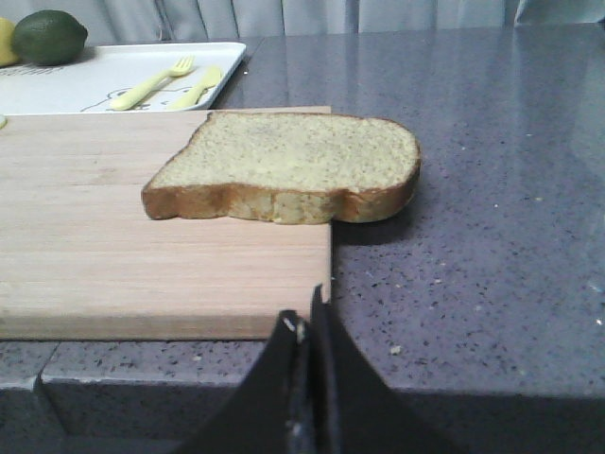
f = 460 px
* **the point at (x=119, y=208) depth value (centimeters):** 26.2
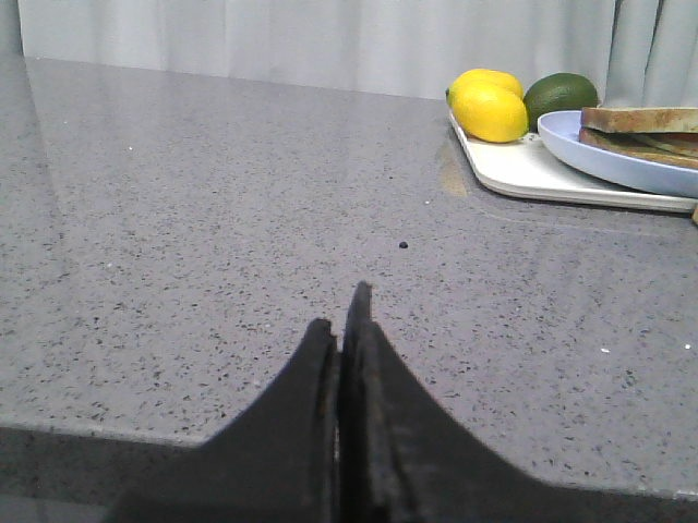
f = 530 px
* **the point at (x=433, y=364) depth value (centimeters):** 23.6
